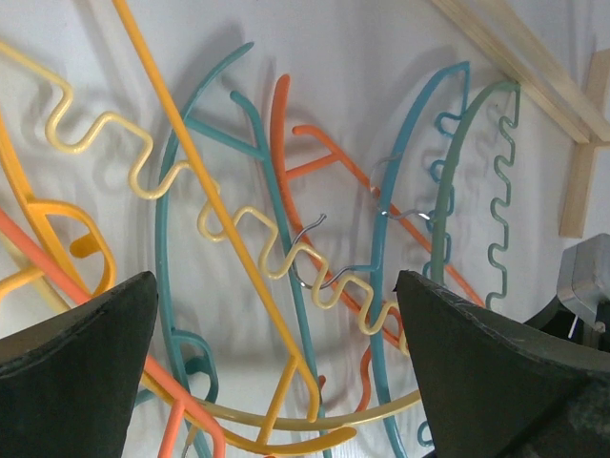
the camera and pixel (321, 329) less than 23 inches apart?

Yes

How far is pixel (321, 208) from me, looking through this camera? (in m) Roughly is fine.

I'd estimate 0.32 meters.

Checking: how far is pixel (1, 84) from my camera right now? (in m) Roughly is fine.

Looks like 0.20 meters.

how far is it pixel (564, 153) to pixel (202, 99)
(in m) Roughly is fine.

Straight line: 0.51 meters.

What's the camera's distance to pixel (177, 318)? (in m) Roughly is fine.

Roughly 0.26 meters.

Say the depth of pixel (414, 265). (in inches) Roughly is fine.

About 15 inches.

